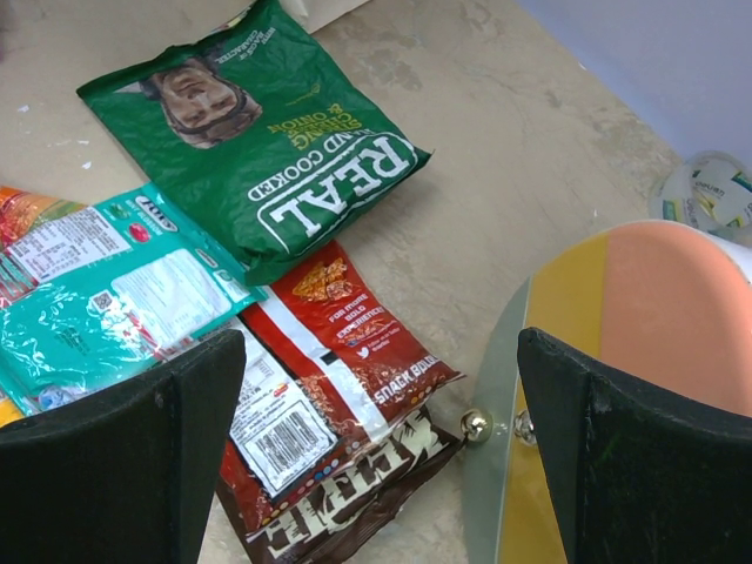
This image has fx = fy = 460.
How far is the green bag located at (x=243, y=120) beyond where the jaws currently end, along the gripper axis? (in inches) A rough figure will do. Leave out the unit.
11

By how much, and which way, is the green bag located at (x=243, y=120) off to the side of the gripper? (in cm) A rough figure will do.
left by 12

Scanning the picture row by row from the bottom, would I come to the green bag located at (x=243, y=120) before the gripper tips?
no

